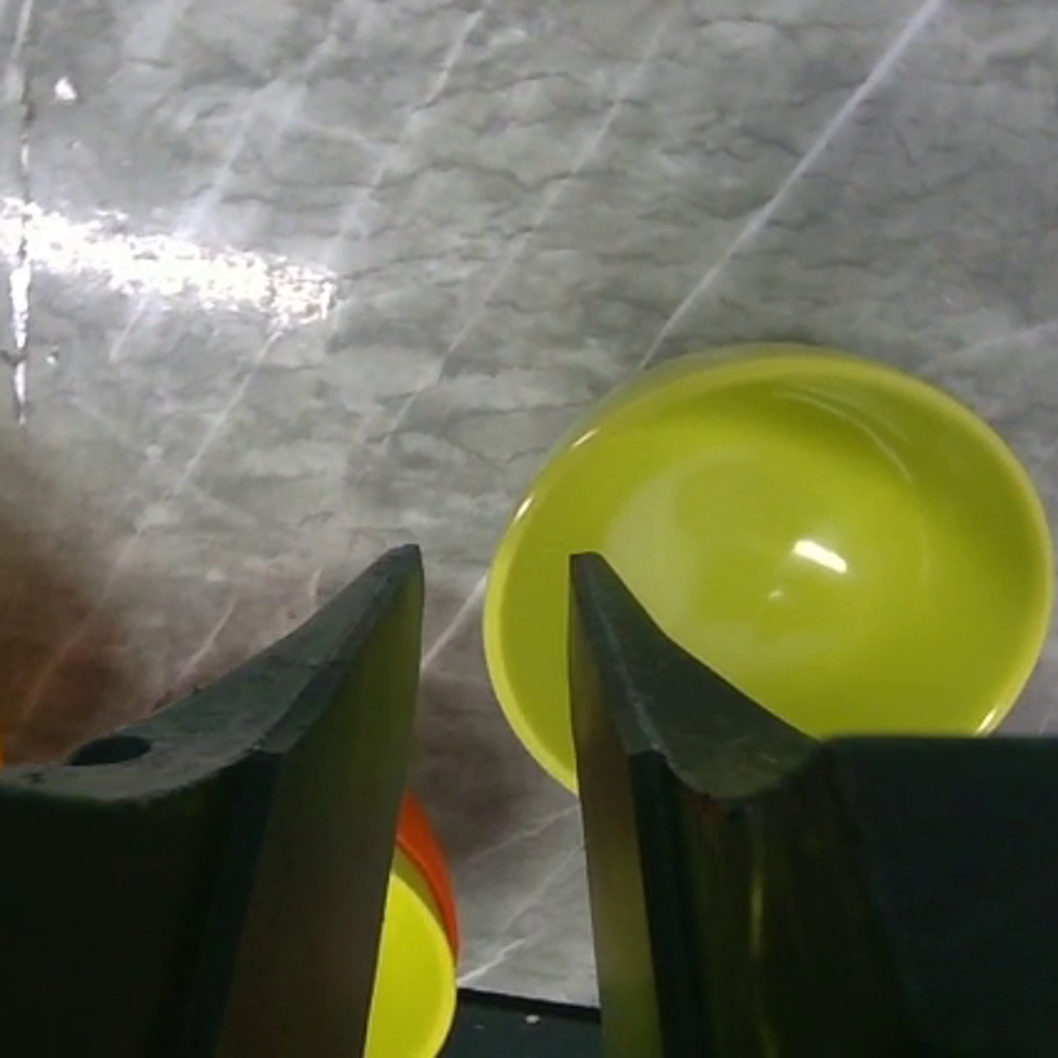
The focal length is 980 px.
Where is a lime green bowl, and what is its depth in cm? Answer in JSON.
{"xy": [809, 515], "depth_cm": 23.3}
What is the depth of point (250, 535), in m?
0.252
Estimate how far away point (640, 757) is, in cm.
7.6
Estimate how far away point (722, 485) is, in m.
0.232
